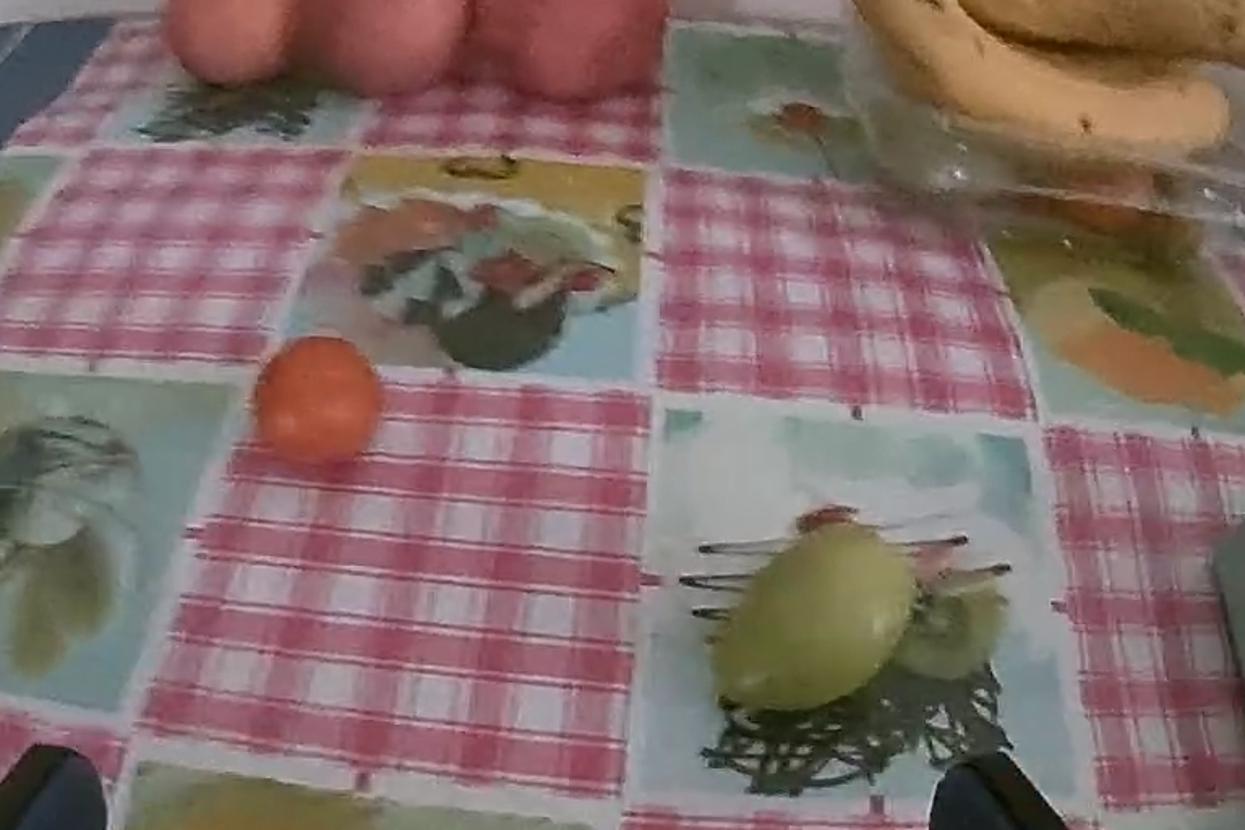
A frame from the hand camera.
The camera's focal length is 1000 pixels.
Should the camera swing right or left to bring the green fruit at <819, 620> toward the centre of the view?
right
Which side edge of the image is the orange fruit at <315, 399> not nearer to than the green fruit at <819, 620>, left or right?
right
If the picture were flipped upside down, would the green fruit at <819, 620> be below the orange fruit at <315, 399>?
no
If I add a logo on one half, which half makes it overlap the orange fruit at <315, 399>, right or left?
left
